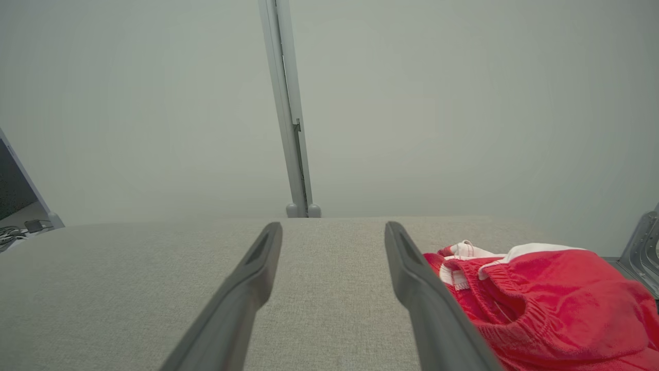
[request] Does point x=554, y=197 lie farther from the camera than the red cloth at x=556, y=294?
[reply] yep
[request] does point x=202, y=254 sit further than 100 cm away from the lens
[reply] nope
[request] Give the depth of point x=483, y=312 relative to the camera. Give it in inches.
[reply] 8.7
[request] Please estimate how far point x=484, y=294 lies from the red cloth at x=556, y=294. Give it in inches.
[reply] 2.1
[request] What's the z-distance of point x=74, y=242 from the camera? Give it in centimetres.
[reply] 48.5
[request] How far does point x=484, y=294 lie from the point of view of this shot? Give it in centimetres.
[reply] 23.4
